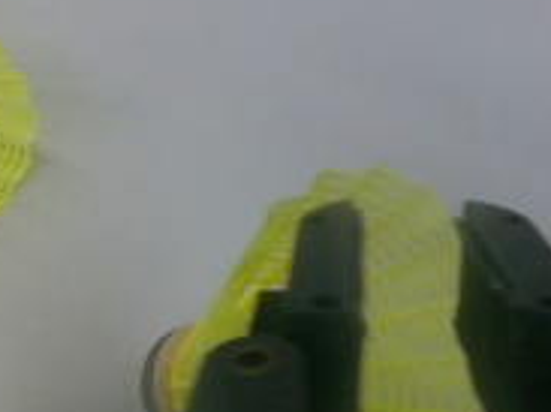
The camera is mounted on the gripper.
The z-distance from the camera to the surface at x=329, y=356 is 7.7 centimetres.
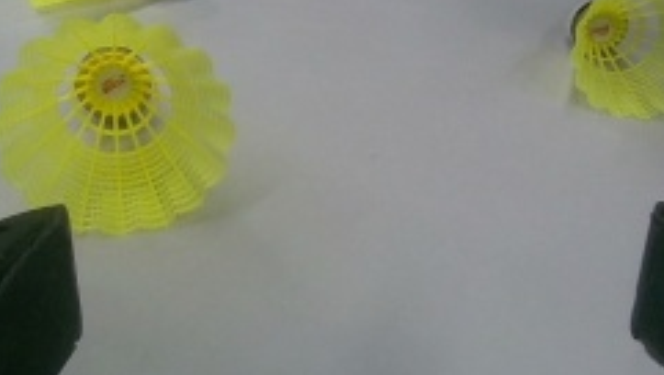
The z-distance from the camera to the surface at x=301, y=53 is 28.6 centimetres.
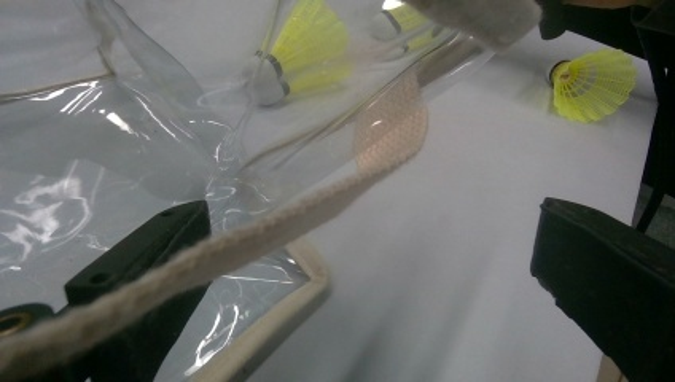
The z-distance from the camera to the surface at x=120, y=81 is 25.9 centimetres.
